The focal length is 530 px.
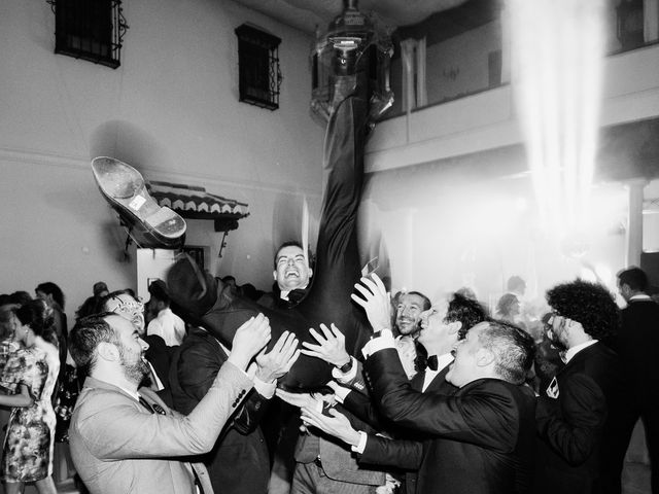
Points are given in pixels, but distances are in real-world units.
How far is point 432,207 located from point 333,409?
379 inches

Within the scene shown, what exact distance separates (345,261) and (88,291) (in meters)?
5.91

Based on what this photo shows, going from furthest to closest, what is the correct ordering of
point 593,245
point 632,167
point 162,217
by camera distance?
point 593,245, point 632,167, point 162,217

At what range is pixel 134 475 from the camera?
63.9 inches

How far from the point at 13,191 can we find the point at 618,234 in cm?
988

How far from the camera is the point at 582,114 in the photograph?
7.74 metres

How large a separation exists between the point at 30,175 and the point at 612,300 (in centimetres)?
672

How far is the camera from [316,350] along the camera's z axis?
2023mm

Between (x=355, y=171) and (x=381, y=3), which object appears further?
(x=381, y=3)

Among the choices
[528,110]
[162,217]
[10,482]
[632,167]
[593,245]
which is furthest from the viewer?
[593,245]

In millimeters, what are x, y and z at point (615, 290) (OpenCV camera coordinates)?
(4518, 692, 8352)

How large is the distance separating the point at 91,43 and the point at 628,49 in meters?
7.42

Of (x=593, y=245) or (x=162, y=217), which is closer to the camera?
(x=162, y=217)

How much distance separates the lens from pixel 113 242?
24.3 ft

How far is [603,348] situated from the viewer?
233 cm

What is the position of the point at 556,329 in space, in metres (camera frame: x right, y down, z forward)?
(1.07, 0.39, 2.48)

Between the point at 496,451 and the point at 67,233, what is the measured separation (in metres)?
6.69

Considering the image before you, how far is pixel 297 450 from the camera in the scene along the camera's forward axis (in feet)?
7.79

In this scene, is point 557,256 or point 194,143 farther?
point 557,256

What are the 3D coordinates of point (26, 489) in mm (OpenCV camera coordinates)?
(-2282, 1825, 3975)

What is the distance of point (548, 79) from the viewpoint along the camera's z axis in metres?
8.18

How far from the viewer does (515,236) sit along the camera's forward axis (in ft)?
35.2

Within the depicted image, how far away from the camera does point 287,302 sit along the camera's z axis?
8.50 feet
